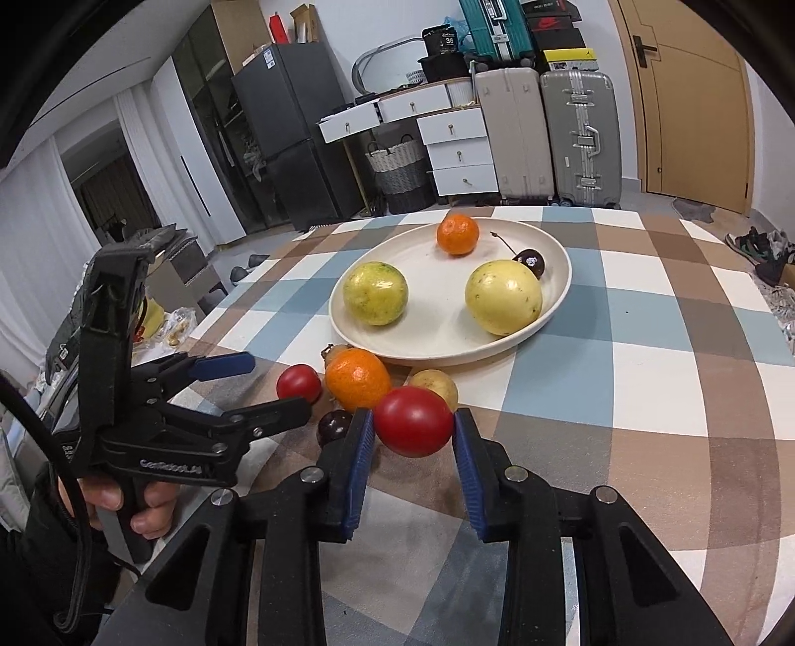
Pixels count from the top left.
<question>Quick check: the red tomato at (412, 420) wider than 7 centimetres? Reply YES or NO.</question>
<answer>NO</answer>
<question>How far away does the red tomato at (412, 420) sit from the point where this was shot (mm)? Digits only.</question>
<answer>112</answer>
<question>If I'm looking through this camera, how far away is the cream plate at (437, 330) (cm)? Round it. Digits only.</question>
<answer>22</answer>
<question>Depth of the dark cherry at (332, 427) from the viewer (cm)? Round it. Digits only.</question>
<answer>16</answer>
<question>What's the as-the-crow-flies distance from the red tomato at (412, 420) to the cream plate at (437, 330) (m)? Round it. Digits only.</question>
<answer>0.12</answer>
